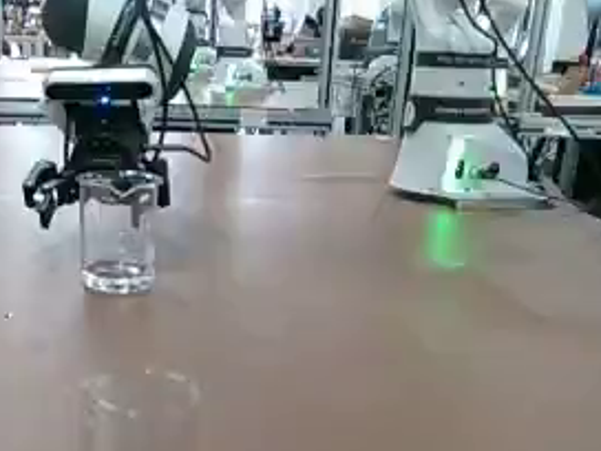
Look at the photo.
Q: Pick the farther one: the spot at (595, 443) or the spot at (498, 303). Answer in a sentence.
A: That's the spot at (498, 303).
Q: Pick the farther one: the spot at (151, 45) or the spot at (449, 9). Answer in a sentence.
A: That's the spot at (449, 9).
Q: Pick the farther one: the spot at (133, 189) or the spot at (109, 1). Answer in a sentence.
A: That's the spot at (109, 1).
